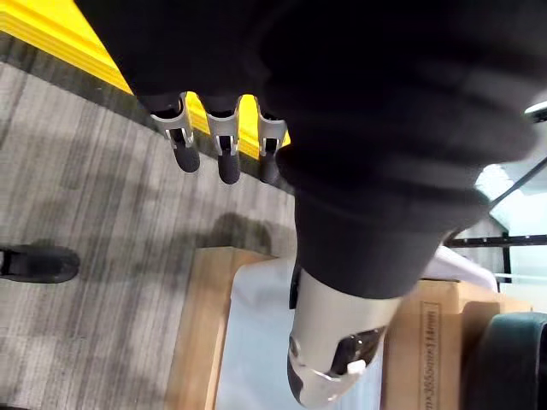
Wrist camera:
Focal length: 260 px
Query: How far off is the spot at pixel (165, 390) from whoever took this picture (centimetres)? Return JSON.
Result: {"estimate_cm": 55.3}
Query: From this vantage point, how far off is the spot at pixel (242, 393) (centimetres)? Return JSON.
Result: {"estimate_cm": 45.2}
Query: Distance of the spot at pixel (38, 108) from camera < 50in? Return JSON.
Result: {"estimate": true}
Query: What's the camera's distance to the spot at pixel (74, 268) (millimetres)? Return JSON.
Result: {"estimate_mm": 470}
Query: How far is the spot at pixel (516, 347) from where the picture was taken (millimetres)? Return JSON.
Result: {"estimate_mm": 182}
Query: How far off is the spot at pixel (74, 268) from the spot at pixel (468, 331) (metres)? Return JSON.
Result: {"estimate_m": 0.589}
